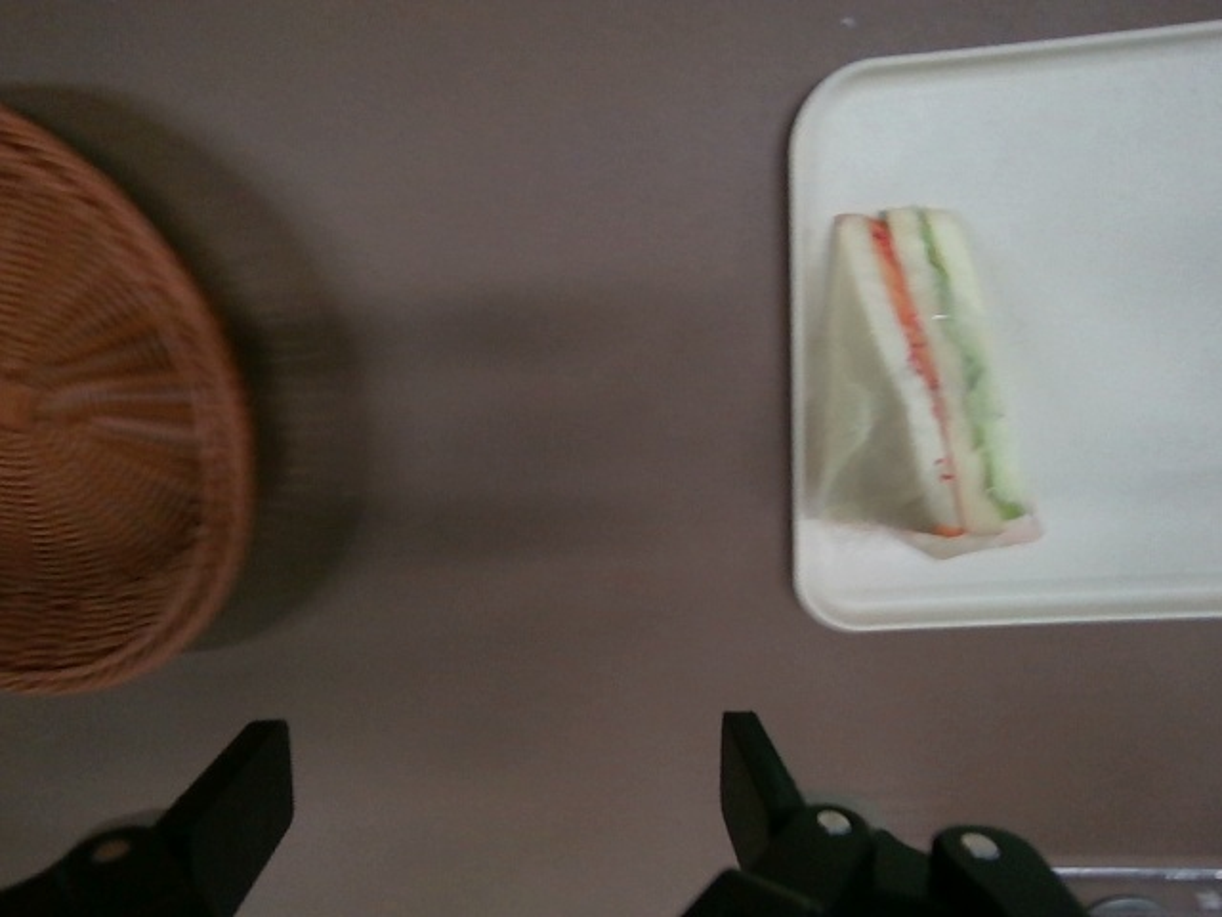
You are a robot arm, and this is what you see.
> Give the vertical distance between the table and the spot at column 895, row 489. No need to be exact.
6 centimetres.
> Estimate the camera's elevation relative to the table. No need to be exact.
36 centimetres.
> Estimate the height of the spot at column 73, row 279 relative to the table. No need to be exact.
2 centimetres.
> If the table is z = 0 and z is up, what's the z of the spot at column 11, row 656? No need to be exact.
5 centimetres.
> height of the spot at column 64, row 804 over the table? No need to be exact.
0 centimetres.
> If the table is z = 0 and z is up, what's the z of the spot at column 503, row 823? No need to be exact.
0 centimetres.
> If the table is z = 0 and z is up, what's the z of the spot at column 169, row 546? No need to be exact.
2 centimetres.
